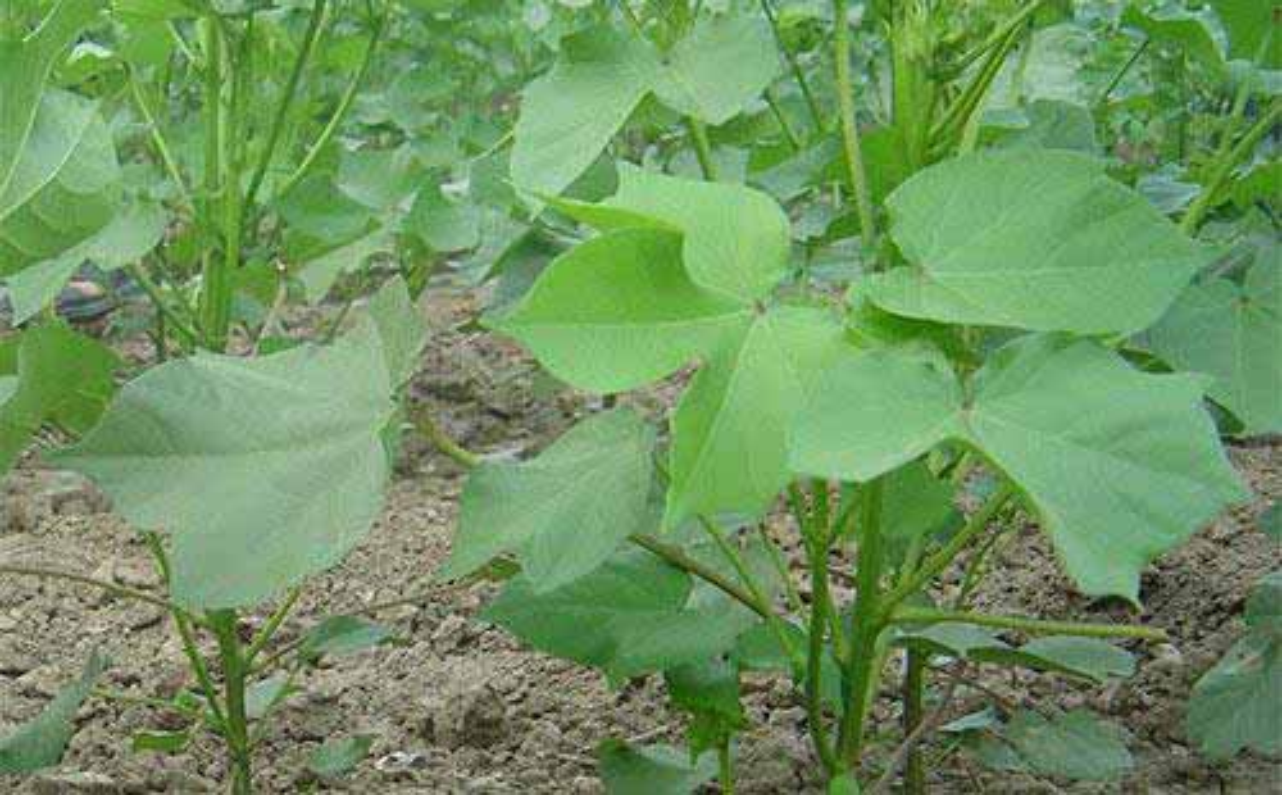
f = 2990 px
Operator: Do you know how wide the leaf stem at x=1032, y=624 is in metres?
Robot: 0.004 m.
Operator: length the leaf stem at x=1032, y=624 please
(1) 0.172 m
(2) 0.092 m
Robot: (2) 0.092 m
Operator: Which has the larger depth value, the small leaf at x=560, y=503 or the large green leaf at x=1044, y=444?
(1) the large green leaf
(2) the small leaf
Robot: (2) the small leaf
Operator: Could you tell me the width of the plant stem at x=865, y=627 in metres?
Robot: 0.009 m.
